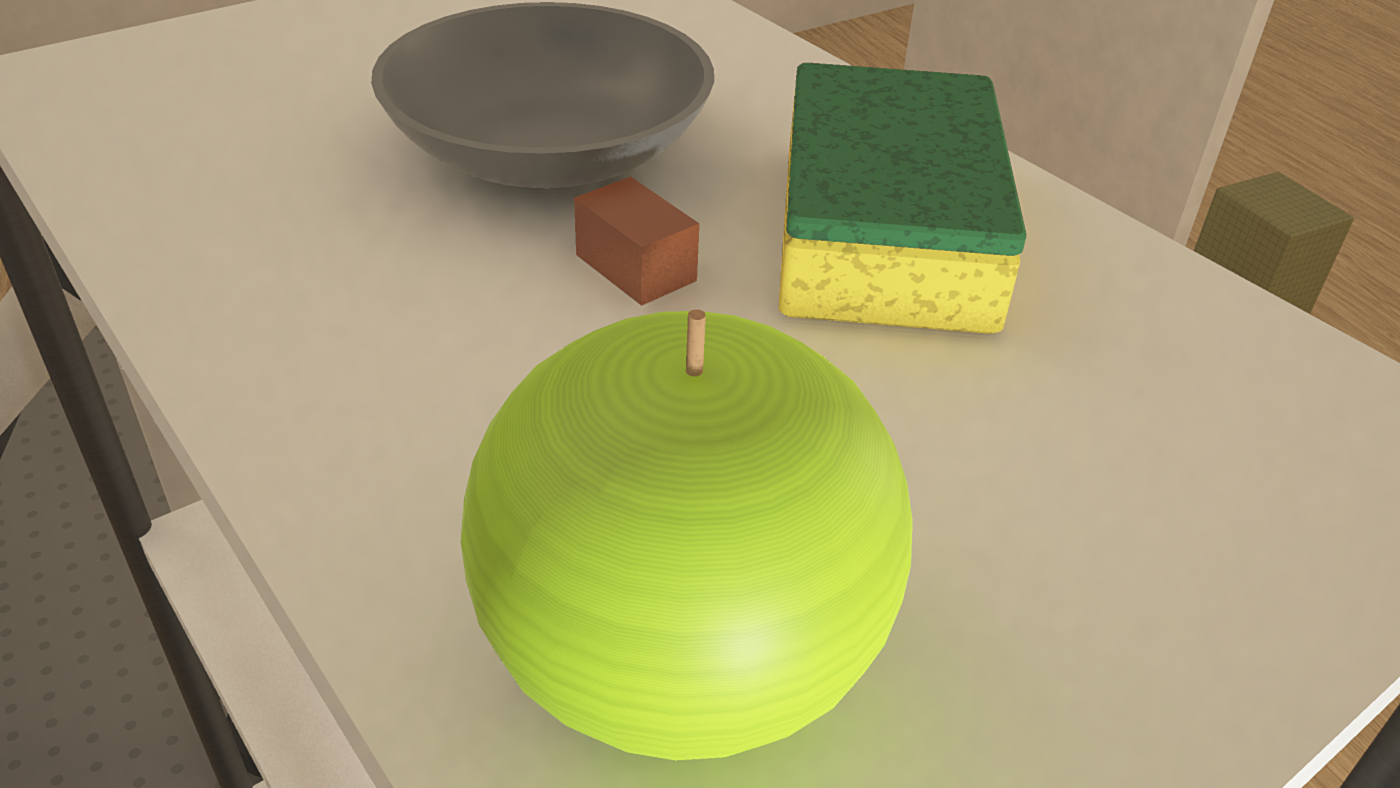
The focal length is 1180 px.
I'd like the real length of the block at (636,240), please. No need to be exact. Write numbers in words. four centimetres
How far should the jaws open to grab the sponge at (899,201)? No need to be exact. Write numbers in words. six centimetres
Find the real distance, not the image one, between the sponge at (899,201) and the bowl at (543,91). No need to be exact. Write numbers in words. fourteen centimetres
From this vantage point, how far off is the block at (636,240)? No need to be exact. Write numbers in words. twenty-nine centimetres
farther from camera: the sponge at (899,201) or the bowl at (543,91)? the bowl
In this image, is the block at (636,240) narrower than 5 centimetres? yes
